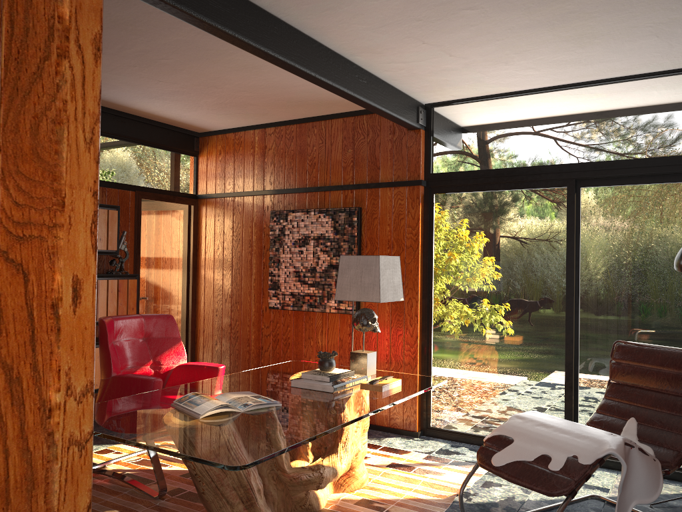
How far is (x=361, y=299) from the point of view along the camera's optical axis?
3.49 meters

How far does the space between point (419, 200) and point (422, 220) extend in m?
0.16

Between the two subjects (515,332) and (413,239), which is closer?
(515,332)

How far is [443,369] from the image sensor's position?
4508 millimetres

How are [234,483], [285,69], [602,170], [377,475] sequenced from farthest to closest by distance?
[602,170] → [377,475] → [285,69] → [234,483]

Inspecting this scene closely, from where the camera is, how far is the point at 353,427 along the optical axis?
134 inches

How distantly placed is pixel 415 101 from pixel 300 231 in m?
1.44

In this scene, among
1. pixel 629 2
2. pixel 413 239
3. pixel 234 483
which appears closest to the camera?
pixel 234 483

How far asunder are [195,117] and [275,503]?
135 inches

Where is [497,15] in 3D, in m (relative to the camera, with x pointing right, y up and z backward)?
(0.79, 1.21, -2.97)

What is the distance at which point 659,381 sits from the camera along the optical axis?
3234 mm

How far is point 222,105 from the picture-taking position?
4.77 meters

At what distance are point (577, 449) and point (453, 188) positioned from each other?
2.32 m

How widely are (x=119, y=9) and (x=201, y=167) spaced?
283 cm

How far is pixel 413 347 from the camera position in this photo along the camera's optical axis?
4.55 metres

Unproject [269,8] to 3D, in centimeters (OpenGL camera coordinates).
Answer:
(-36, 123, -294)

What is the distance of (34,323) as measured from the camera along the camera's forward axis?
819 millimetres

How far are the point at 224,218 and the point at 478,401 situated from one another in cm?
284

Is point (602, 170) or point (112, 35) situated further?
point (602, 170)

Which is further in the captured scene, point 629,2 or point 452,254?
point 452,254

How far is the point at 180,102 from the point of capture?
4692mm

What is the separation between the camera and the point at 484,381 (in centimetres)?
434

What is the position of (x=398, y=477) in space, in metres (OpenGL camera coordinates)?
(0.35, -1.36, -3.63)
